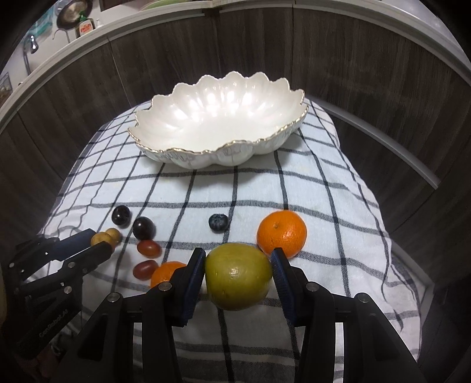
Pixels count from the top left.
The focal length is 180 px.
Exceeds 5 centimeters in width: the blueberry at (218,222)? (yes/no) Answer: no
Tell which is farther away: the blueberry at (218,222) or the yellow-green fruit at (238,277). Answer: the blueberry
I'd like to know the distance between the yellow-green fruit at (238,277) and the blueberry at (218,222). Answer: ~0.096 meters
